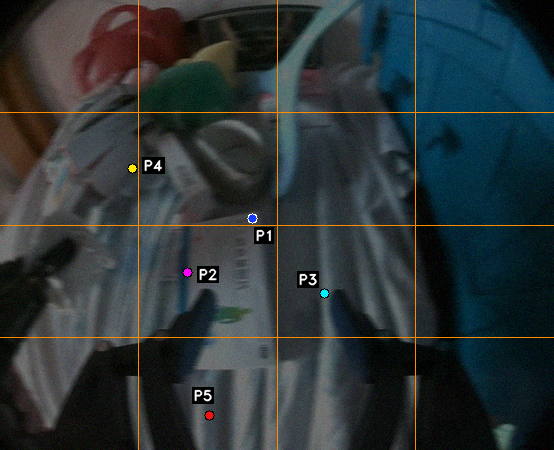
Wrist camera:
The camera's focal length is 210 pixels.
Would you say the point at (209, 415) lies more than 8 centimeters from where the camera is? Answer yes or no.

yes

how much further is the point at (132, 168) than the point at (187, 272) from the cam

The gap is 8.6 centimeters.

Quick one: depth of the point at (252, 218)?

I'd estimate 16.9 centimeters.

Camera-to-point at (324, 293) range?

Roughly 14.8 centimeters from the viewpoint.

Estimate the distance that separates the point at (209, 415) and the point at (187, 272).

Just about 11.4 centimeters.

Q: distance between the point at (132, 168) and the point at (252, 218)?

About 20.7 centimeters apart.

